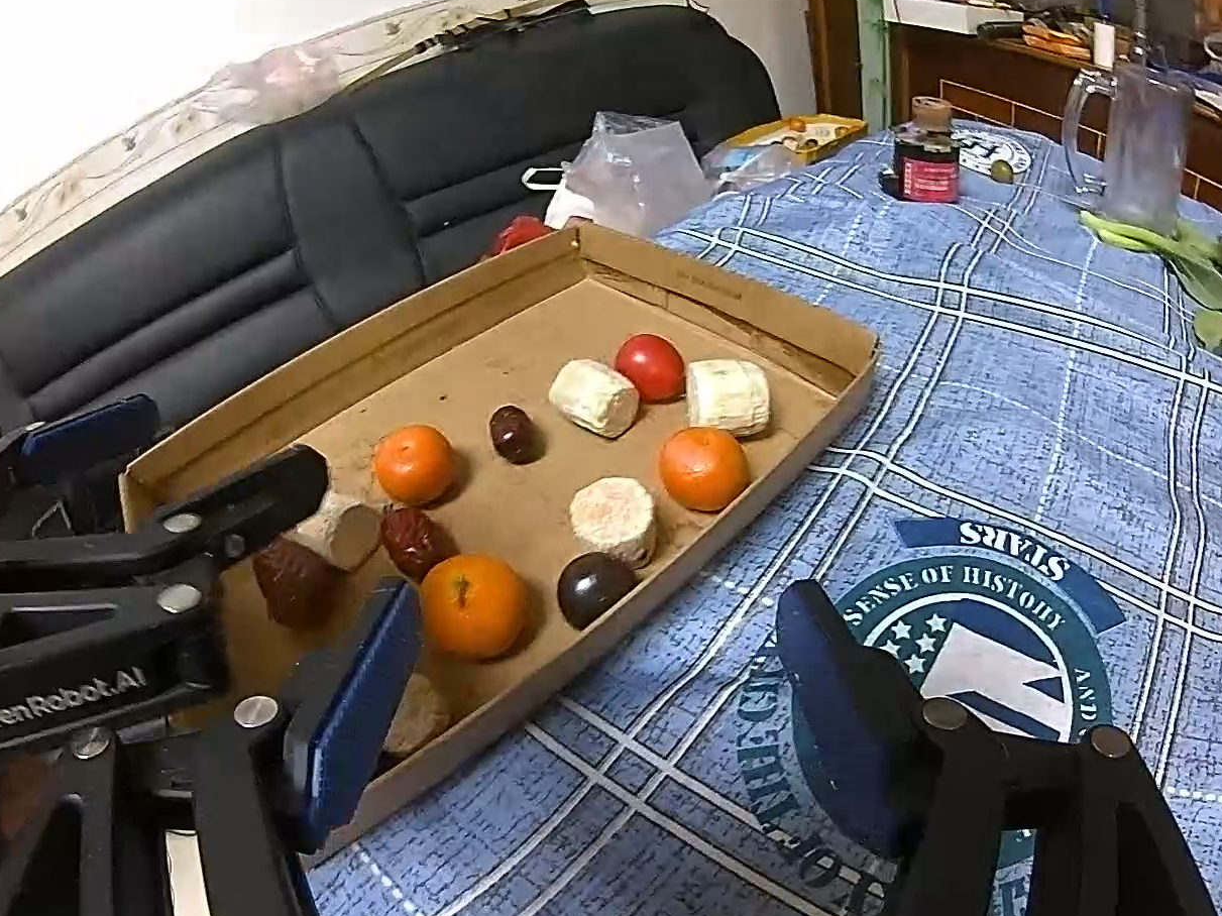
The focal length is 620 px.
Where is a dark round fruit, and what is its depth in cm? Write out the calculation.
Position in the image: (596, 580)
Edge pixels: (561, 609), (620, 560)
Span in the image = sqrt((620 - 561)**2 + (609 - 560)**2) = 77 px
Real span ~ 2.5 cm
Depth = focal length * real span / span in the image = 620 * 2.5 / 77 = 20.1 cm
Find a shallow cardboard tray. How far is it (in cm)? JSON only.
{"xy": [484, 339], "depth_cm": 34.2}
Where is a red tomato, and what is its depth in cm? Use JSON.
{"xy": [647, 361], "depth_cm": 27.2}
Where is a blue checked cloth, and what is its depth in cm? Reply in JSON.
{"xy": [642, 867], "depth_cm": 14.2}
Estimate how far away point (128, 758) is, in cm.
6.0
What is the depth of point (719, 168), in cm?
100.9
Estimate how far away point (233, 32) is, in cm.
87.2
